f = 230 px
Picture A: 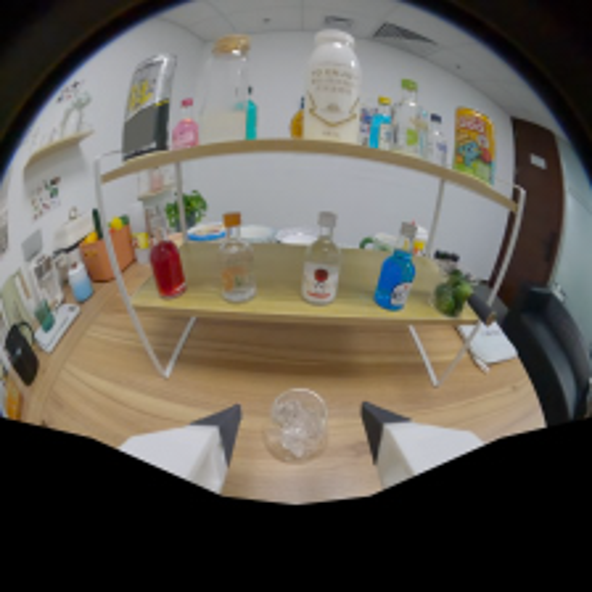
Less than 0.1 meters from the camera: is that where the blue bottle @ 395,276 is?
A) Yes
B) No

B)

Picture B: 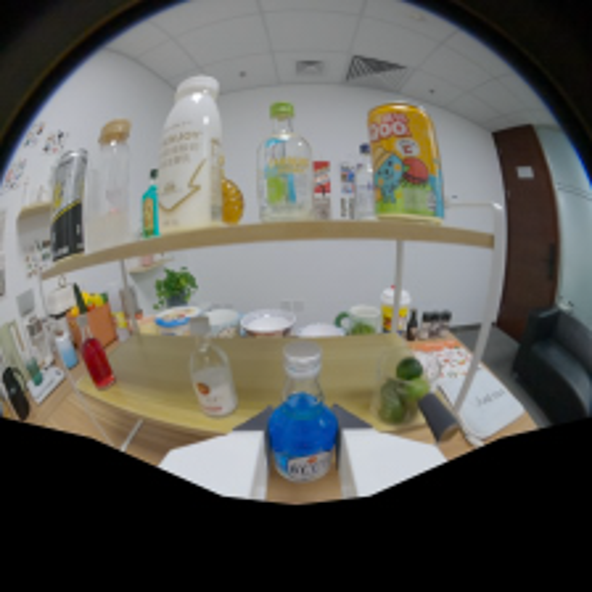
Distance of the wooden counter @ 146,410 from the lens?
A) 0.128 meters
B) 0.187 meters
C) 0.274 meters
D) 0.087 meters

B)

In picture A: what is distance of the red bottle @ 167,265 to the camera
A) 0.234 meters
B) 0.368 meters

A)

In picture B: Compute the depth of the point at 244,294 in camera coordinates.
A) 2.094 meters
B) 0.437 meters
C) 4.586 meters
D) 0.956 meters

A)

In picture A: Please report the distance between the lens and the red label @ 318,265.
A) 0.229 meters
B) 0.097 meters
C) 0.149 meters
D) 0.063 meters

A)

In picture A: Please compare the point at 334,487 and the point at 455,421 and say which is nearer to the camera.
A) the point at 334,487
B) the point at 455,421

A)

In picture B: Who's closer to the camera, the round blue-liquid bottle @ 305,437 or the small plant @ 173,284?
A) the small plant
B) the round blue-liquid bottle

B)

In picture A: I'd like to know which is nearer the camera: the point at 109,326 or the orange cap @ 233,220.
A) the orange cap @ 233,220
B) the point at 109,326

A)

